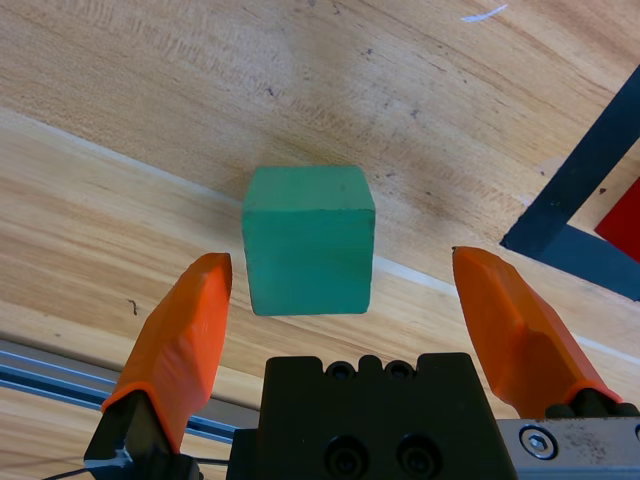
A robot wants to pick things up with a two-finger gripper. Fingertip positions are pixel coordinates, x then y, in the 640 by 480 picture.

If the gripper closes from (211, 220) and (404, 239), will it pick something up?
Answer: Yes

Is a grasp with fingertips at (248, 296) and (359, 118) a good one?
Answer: Yes

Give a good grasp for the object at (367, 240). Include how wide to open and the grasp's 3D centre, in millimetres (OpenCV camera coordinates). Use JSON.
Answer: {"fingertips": [[229, 225], [389, 223]], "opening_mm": 62, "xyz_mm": [-4, -7, 152]}

